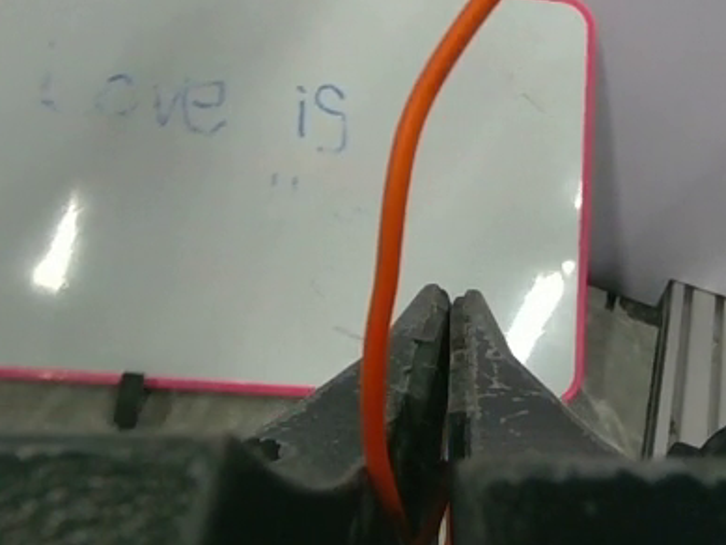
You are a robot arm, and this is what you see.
Operator: Verify: the spot at pixel <521, 265> has smaller depth from the camera than the spot at pixel <717, 183>.
Robot: Yes.
Operator: I'd like the distance from the camera to the spot at pixel <4, 422>. [cm]
Robot: 53.1 centimeters.
Operator: Could you estimate how far the spot at pixel <682, 366> is from the camera, in cm?
Robot: 63.5 centimeters.
Operator: Ranking the spot at pixel <534, 430> and the spot at pixel <116, 241> by distance from the camera, which comes out farther?
Robot: The spot at pixel <116, 241>.
Operator: What's the depth to the spot at pixel <413, 58>, in cm?
Robot: 55.8 centimeters.
Operator: Judging from the image, how far is the spot at pixel <534, 430> from the spot at pixel <717, 183>, in cm?
Robot: 62.9 centimeters.
